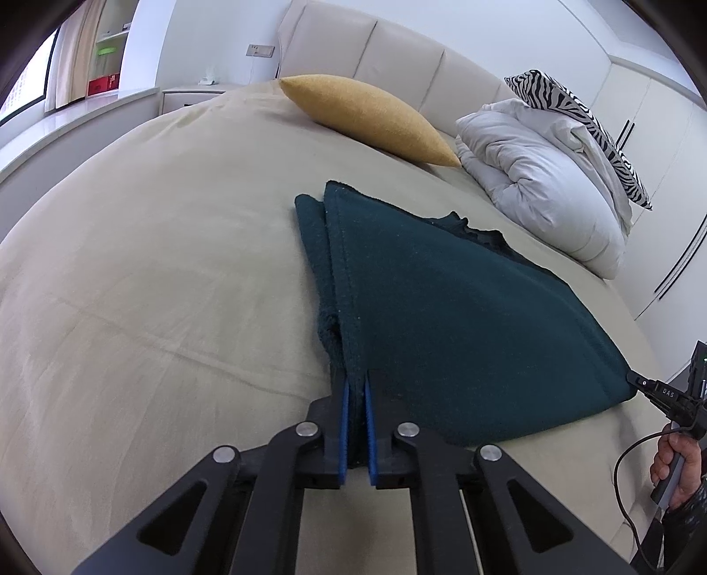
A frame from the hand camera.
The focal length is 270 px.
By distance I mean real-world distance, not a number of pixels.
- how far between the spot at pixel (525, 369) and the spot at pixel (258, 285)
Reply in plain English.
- Measured point to point, the spot at pixel (525, 369) and the spot at pixel (258, 285) are 21.8 cm apart.
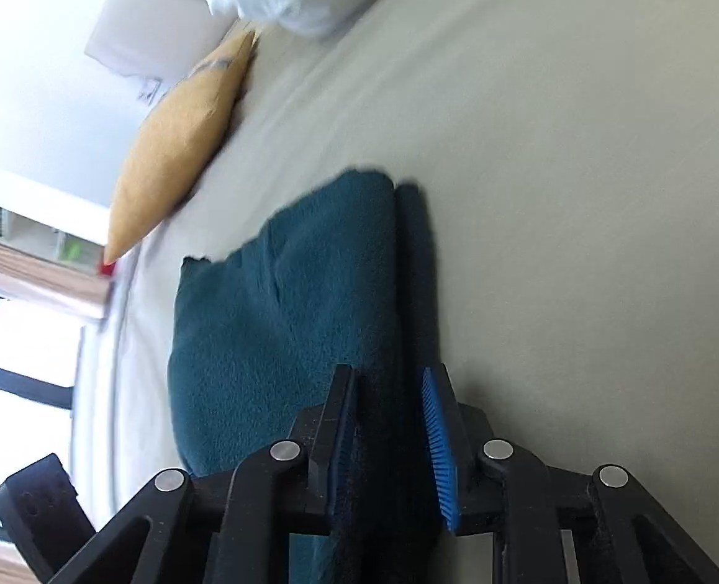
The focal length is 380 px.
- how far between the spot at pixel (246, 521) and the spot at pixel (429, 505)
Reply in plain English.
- Measured point to point, the spot at pixel (246, 521) and the spot at pixel (429, 505) are 7.8 cm apart.
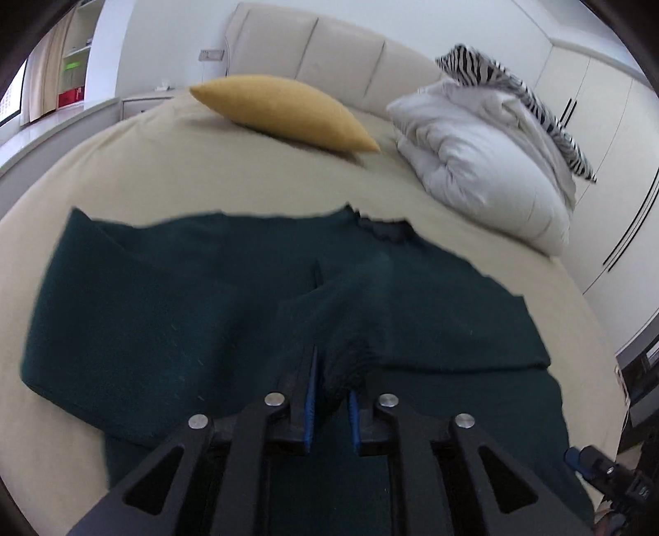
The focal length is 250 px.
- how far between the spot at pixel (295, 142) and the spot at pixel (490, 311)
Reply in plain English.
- Measured point to point, the spot at pixel (295, 142) and the spot at pixel (490, 311) are 50.2 cm apart.
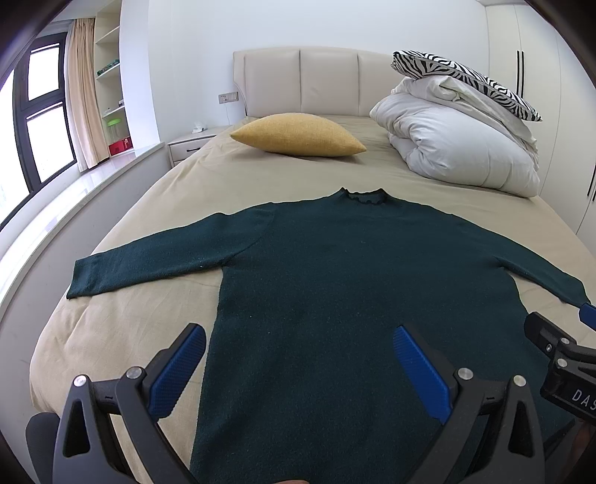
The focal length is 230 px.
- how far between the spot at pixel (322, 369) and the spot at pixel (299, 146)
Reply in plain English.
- Measured point to point, the spot at pixel (322, 369) and the spot at pixel (299, 146) are 66.2 cm apart.
